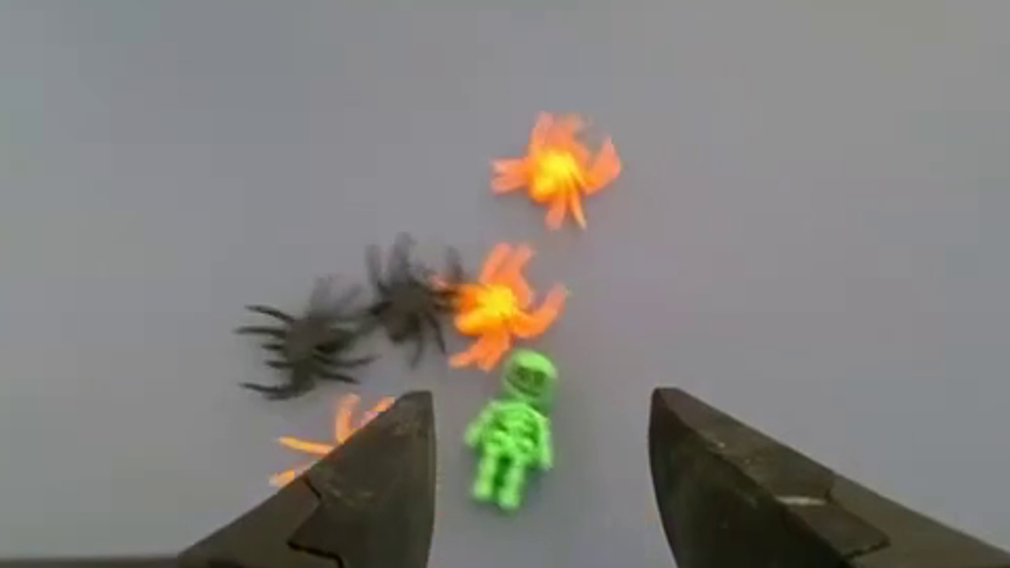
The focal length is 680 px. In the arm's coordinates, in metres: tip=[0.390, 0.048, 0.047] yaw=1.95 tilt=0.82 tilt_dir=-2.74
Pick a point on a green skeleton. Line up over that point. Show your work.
Green skeleton: pixel (514, 429)
Going straight down, the gripper lands at: (528, 496)
Gap right in the picture: about -0.003 m
Gap up in the picture: about 0.013 m
Picture right, in the arm's axes = (cos(yaw), sin(yaw)) = (cos(1.95), sin(1.95)) = (-0.370, 0.929)
Picture up, in the arm's axes = (-sin(yaw), cos(yaw)) = (-0.929, -0.370)
Move = gap right * picture right + gap up * picture up = -0.003 * (-0.370, 0.929) + 0.013 * (-0.929, -0.370) = (-0.011, -0.008) m
New position = tip + move = (0.390, 0.048) + (-0.011, -0.008) = (0.379, 0.040) m
Distance to move = sqrt((-0.011)^2 + (-0.008)^2) = 0.014 m
Lined up before the move (within 0.02 m)? 0.014 < 0.02, so yes
